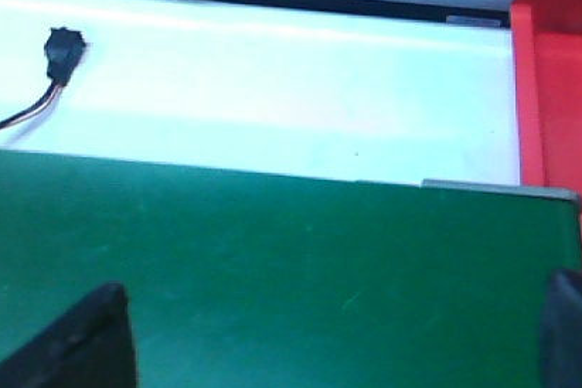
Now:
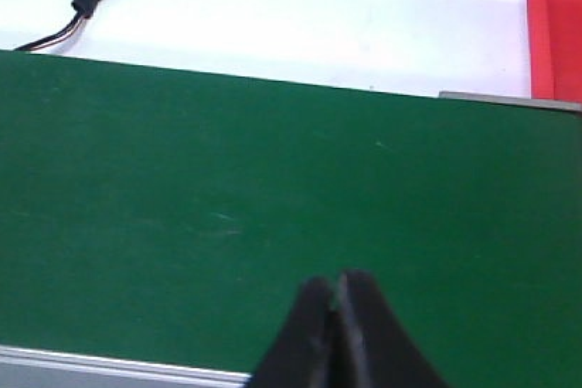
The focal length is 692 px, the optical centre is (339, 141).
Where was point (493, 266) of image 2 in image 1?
[481, 381]
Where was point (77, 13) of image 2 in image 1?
[52, 82]
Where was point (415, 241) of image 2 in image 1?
[400, 353]
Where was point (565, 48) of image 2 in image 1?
[554, 107]
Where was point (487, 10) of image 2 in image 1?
[474, 67]
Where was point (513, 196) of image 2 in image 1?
[500, 298]
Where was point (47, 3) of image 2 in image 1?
[20, 73]
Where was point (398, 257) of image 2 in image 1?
[382, 372]
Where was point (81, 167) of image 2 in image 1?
[51, 280]
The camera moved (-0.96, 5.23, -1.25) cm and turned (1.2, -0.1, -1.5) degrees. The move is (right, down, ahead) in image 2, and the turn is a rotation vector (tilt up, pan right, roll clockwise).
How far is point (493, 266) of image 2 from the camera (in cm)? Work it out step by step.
Match in image 1: (481, 381)
Lens distortion: small
With the camera's turn undone = (481, 381) rotated by (-1.2, 0.1, 1.5) degrees = (477, 401)
Shift in y = 401 − 266 = 135 px
Pixels from centre = 401 − 141 = 260 px
Depth = (focal length × move down − pixels from centre × move ahead) ÷ shift = (692 × 5.23 − 260 × (-1.25)) ÷ 135 = (3619.16 − (-325)) ÷ 135 = 3944.16 ÷ 135 = 29.2 cm
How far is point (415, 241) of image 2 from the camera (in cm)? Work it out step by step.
Match in image 1: (400, 353)
Lens distortion: small
With the camera's turn undone = (400, 353) rotated by (-1.2, 0.1, 1.5) degrees = (396, 371)
Shift in y = 371 − 241 = 130 px
Pixels from centre = 371 − 141 = 230 px
Depth = (focal length × move down − pixels from centre × move ahead) ÷ shift = (692 × 5.23 − 230 × (-1.25)) ÷ 130 = (3619.16 − (-287.5)) ÷ 130 = 3906.66 ÷ 130 = 30.1 cm
